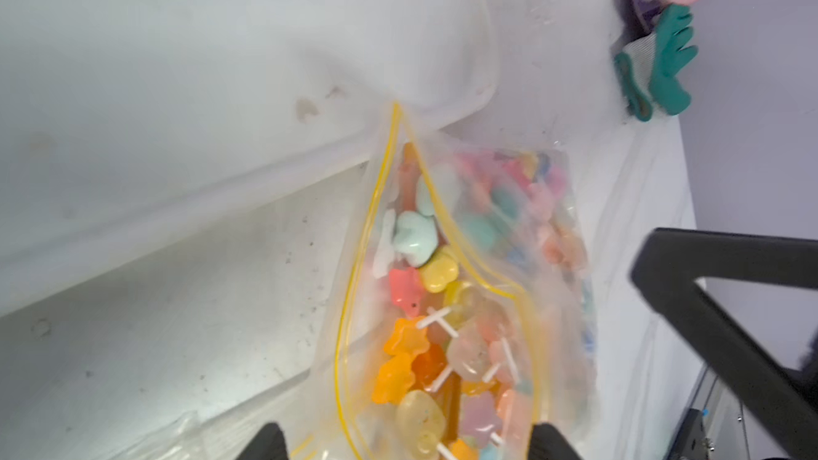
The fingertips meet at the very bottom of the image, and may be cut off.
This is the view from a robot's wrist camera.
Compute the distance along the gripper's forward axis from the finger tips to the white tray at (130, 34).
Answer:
I'd say 66 mm.
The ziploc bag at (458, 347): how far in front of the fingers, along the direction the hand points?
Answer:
The ziploc bag at (458, 347) is 75 mm ahead.
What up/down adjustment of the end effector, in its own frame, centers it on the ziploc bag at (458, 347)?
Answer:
You'd move 43 mm down.
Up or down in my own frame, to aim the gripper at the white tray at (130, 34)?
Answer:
Move up.
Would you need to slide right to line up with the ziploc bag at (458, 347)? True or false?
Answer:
True.
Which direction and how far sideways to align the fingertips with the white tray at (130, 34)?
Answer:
About 81 mm left.
